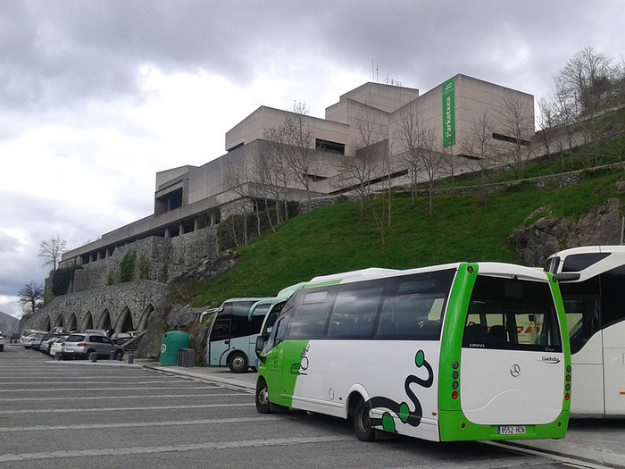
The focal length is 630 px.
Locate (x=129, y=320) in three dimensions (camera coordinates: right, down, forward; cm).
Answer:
(-1812, 851, 6228)

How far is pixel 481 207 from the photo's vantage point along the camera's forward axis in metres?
40.2

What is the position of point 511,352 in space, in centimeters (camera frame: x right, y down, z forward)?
(272, 162, 860)

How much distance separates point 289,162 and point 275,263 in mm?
16828

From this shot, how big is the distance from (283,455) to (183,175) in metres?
73.2

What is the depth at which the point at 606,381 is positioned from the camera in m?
11.4

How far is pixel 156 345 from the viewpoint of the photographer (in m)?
39.1

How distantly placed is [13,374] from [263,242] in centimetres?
2579

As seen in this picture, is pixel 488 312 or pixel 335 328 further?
pixel 335 328

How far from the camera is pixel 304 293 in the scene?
12703 mm

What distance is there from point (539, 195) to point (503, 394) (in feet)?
107

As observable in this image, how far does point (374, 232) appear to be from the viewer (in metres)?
42.0

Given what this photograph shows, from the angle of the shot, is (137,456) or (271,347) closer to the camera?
(137,456)

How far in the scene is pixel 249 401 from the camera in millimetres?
15594

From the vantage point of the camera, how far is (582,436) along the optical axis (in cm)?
1074

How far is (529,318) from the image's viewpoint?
29.2 feet

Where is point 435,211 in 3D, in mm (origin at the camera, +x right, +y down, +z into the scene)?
(8265, -1563, 42250)

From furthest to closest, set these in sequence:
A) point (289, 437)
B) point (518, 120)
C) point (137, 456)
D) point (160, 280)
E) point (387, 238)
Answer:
point (160, 280), point (518, 120), point (387, 238), point (289, 437), point (137, 456)

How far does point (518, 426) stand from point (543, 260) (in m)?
23.6

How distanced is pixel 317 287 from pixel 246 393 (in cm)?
687

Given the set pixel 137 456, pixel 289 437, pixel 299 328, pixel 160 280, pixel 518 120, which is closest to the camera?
pixel 137 456

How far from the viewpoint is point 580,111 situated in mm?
44875

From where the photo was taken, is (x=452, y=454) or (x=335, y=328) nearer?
(x=452, y=454)
